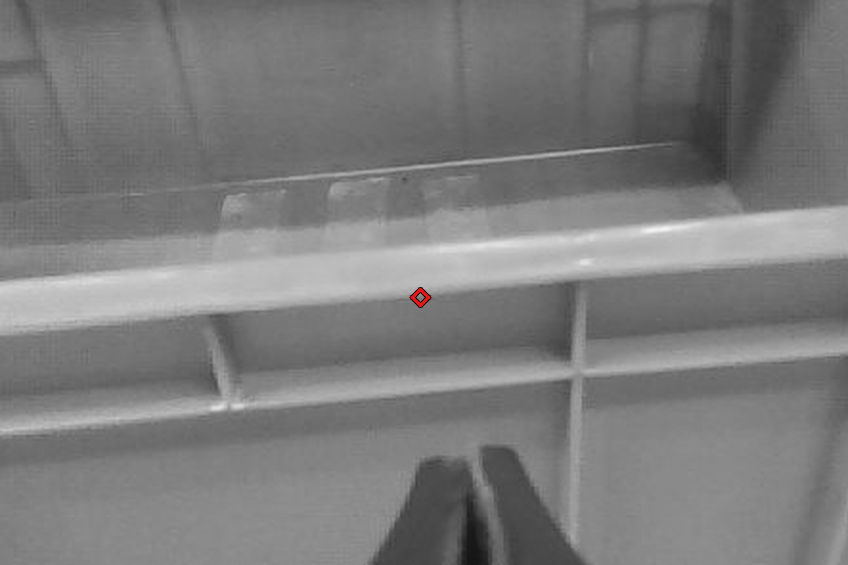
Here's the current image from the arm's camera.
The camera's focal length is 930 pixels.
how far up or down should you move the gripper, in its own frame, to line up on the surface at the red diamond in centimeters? 0.7 up
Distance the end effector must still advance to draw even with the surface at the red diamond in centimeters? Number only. 5.6
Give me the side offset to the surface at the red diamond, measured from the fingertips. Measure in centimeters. 0.8 left
